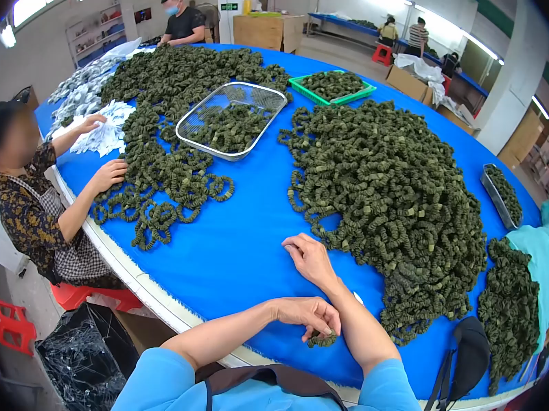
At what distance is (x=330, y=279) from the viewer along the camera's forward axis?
1.278 feet

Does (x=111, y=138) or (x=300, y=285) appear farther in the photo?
(x=111, y=138)

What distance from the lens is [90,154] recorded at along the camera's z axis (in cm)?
62.5

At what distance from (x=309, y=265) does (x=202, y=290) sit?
0.768ft

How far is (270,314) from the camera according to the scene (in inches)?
13.99

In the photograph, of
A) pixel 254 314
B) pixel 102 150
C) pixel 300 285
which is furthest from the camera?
pixel 102 150

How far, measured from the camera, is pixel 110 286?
2.331 feet

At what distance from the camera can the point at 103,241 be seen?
1.437ft

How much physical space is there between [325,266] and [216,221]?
0.274 meters

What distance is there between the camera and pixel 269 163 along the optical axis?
0.613 m

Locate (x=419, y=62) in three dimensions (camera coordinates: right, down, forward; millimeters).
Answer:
(2418, -2349, 2244)

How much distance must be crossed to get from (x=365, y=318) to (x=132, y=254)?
1.791 feet

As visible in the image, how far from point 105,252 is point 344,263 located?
24.34 inches

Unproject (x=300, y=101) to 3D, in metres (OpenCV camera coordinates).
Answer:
(0.113, -0.438, 0.811)

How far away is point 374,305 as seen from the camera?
1.328 ft

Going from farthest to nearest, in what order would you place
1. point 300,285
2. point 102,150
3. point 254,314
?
1. point 102,150
2. point 300,285
3. point 254,314

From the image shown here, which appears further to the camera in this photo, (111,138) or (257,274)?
(111,138)

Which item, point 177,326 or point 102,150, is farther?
point 102,150

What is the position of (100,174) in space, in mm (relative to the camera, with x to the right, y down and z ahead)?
(-532, -93, 478)

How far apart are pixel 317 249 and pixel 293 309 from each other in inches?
5.03

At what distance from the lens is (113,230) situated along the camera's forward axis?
45.9cm

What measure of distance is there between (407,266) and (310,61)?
1.351 metres

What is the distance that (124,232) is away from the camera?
457 mm
